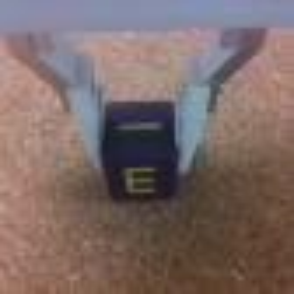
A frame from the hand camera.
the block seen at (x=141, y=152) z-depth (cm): 17
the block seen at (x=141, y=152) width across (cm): 3
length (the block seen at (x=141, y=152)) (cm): 5
